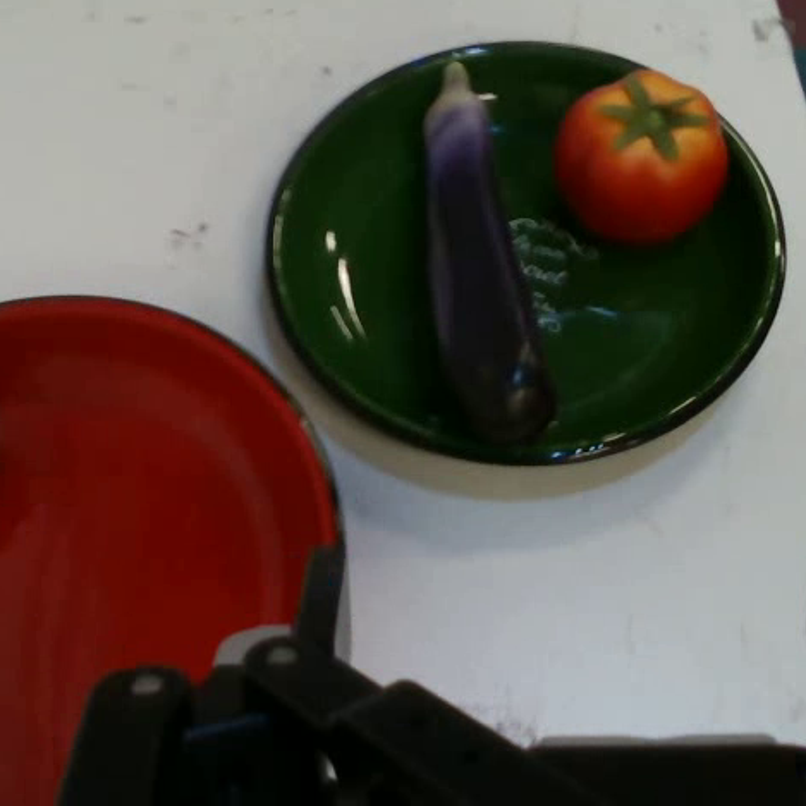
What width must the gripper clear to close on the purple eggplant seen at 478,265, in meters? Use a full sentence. Side to side, the width of the purple eggplant seen at 478,265 is about 0.036 m.
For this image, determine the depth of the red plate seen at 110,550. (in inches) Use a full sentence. Relative to the camera, the red plate seen at 110,550 sits at a depth of 16.8 in.
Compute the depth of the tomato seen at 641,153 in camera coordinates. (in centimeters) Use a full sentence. The tomato seen at 641,153 is at a depth of 44.0 cm.
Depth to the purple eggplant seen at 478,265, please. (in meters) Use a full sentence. The purple eggplant seen at 478,265 sits 0.430 m from the camera.
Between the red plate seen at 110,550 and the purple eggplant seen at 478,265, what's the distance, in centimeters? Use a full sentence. The straight-line distance between the red plate seen at 110,550 and the purple eggplant seen at 478,265 is 19.2 cm.
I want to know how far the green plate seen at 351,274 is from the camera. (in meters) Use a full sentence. The distance from the camera to the green plate seen at 351,274 is 0.488 m.
